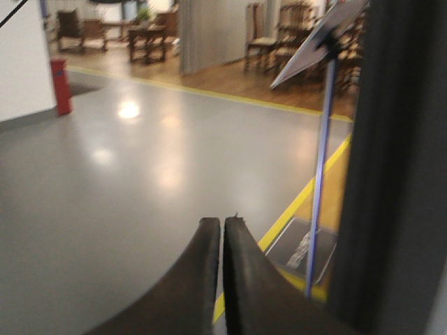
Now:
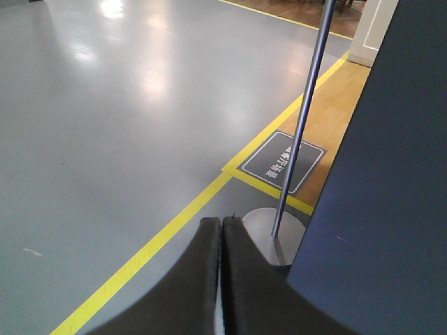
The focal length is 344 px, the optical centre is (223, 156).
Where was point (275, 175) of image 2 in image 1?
[297, 264]
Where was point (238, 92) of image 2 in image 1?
[251, 181]
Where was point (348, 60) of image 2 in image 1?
[351, 142]
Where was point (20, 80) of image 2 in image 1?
[47, 189]
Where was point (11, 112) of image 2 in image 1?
[39, 220]
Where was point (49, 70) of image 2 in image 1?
[74, 177]
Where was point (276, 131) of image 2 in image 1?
[292, 218]
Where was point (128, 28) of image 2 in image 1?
[145, 131]
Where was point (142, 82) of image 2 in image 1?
[159, 180]
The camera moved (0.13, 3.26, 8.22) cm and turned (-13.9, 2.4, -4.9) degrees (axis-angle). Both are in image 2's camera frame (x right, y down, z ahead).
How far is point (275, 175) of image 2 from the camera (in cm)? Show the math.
In image 1: (297, 264)
Lens distortion: small
With the camera's turn undone = (297, 264) rotated by (13.9, -2.4, 4.9) degrees = (273, 182)
Parallax in y = 182 − 175 = 7 px, too small to triangulate
Depth ≈ 164.6 cm
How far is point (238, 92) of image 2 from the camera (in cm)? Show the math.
In image 1: (251, 181)
Lens distortion: small
With the camera's turn undone = (251, 181) rotated by (13.9, -2.4, 4.9) degrees = (238, 99)
Parallax in y = 99 − 92 = 7 px, too small to triangulate
Depth ≈ 228.8 cm
